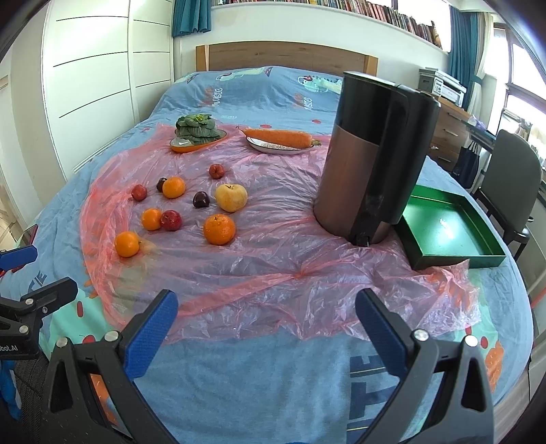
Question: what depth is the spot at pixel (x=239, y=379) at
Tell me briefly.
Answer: Close to 16.2 centimeters.

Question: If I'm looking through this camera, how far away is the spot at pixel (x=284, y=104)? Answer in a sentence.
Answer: The camera is 100.1 centimeters from the spot at pixel (x=284, y=104).

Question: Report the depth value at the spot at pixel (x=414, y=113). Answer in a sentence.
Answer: The depth is 12.7 centimeters.

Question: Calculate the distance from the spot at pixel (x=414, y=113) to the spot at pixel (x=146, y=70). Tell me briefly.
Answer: 180.9 centimeters

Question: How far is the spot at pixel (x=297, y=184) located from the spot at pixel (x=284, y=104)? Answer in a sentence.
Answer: I'd say 85.2 centimeters.

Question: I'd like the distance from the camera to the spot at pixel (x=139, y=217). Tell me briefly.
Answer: Looks like 32.2 centimeters.

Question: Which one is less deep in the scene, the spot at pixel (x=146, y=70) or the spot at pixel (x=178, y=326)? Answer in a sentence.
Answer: I'd say the spot at pixel (x=178, y=326).

